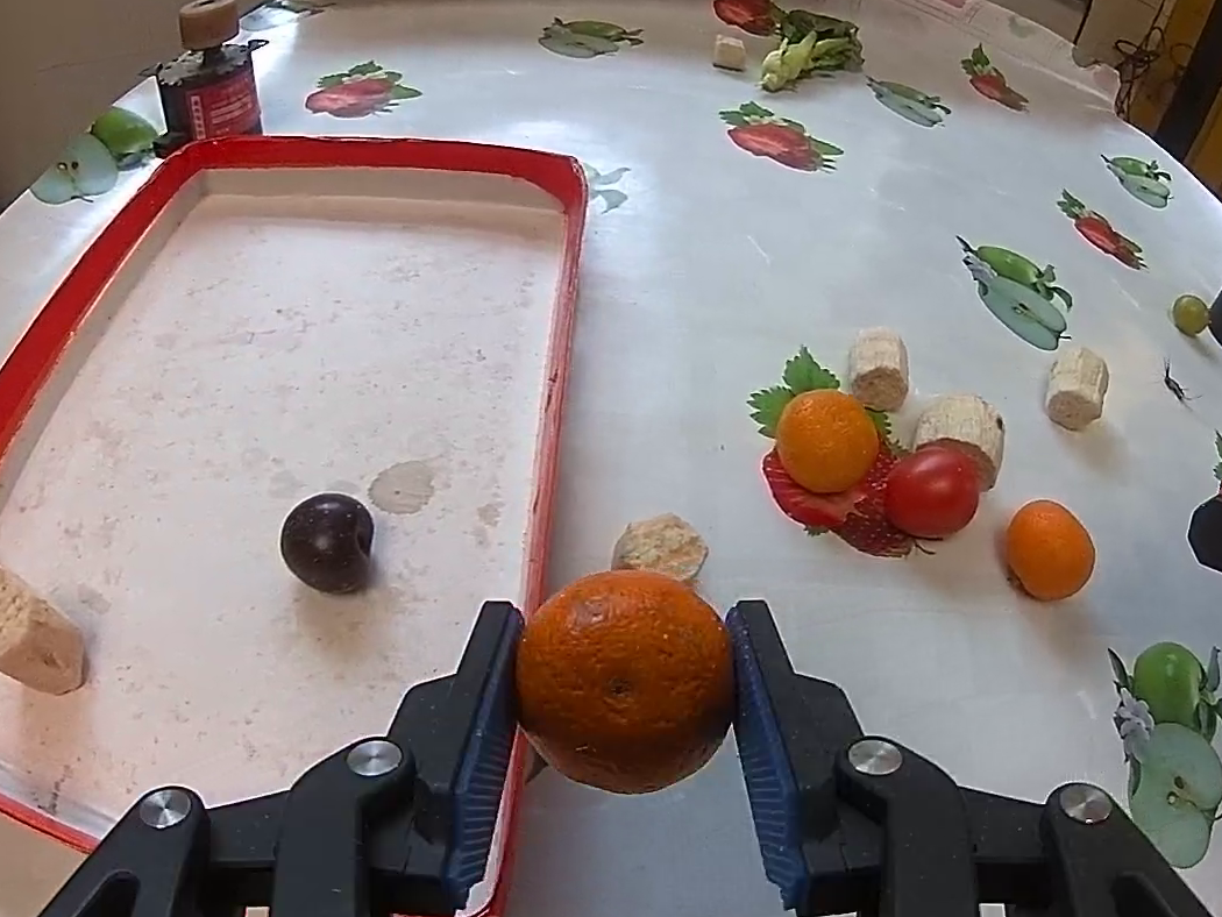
1. Quick check: width of the orange at (622,662)? (in centimeters)
3.3 centimetres
2. Estimate how far from the lens the orange at (622,662) is. (in centimeters)
10.0 centimetres
3. Please identify which of the dark plum and the red-rimmed tray is nearest the camera.
the dark plum
